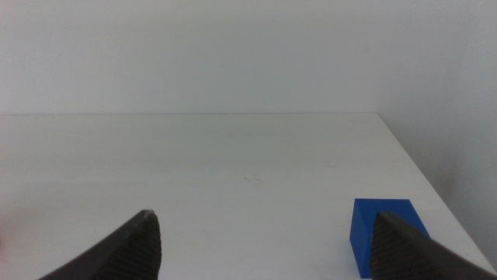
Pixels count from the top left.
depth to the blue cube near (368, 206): 31.8 centimetres
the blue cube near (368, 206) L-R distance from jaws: right by 10.1 centimetres
